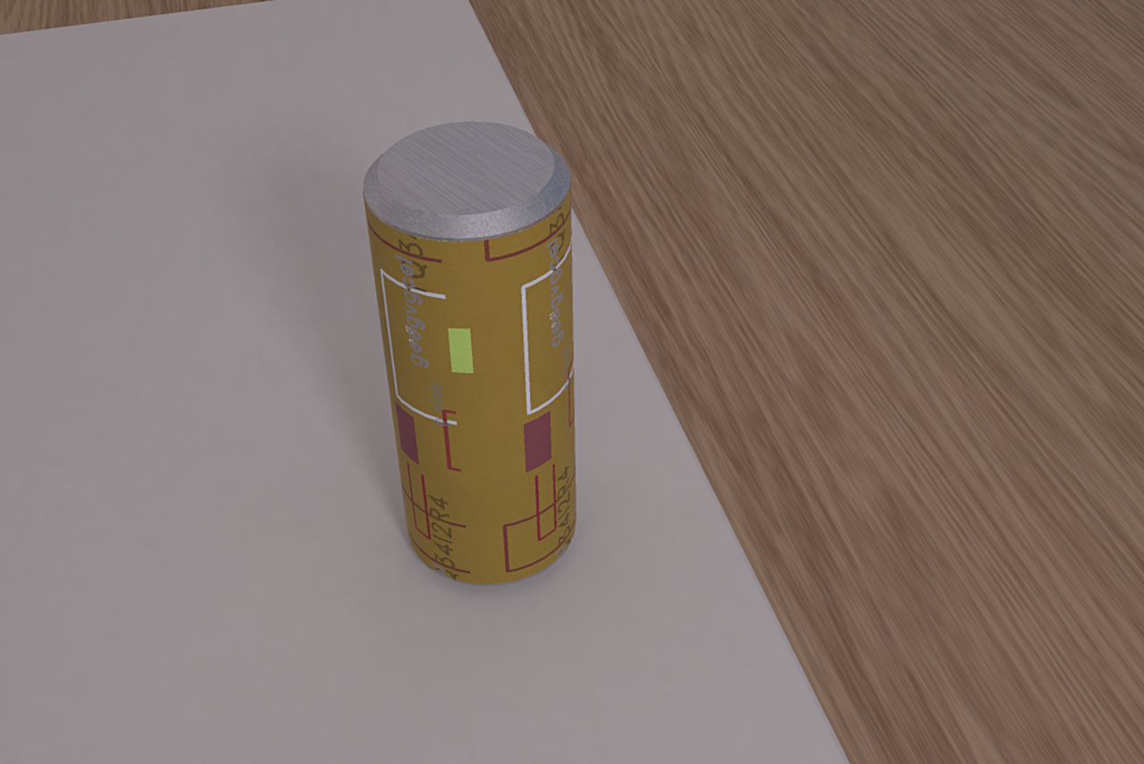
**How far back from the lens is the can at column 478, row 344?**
approximately 13.9 in

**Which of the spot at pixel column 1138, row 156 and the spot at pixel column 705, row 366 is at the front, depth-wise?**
the spot at pixel column 705, row 366

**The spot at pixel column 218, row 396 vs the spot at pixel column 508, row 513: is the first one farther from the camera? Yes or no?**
yes

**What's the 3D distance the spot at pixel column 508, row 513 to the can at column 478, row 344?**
approximately 2.5 in

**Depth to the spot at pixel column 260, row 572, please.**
approximately 16.7 in

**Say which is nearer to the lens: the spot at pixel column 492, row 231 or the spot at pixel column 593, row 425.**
the spot at pixel column 492, row 231

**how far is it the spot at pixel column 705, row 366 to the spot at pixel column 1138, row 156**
approximately 28.8 in

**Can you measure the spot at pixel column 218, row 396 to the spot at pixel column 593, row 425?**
approximately 5.3 in

